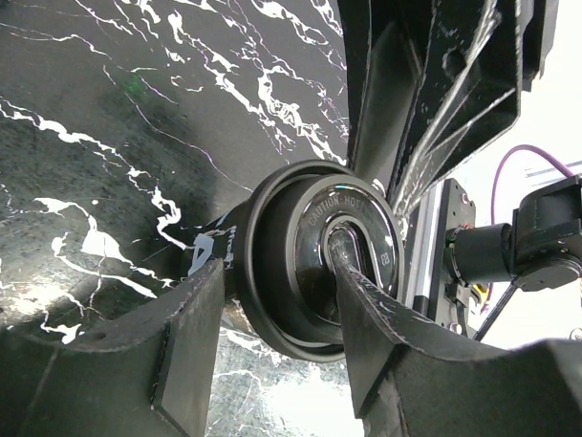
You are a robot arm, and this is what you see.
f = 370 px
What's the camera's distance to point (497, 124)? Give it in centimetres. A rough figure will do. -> 18 centimetres
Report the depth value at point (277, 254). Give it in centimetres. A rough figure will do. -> 14 centimetres
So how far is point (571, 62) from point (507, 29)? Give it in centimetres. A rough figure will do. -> 53 centimetres
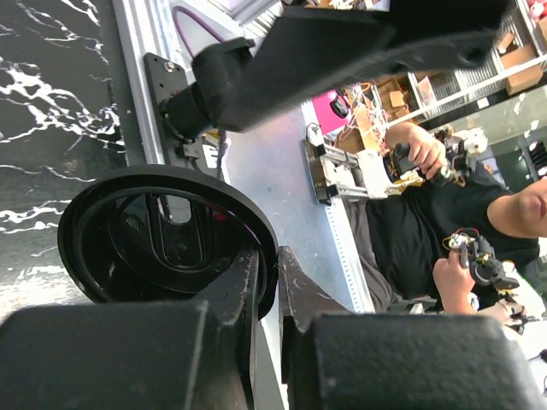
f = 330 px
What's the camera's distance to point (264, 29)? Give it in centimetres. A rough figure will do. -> 81 centimetres
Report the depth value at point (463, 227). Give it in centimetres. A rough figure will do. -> 106 centimetres
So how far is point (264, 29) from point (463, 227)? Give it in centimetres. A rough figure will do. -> 84 centimetres
